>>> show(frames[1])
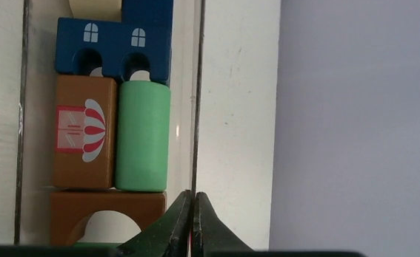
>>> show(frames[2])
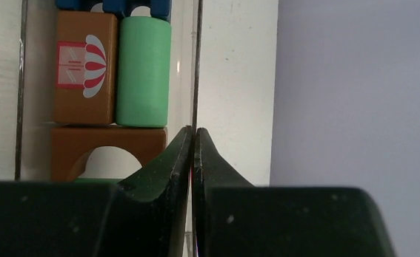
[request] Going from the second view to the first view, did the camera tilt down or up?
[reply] Up.
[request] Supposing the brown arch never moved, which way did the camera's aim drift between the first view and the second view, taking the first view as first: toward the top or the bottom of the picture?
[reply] The bottom.
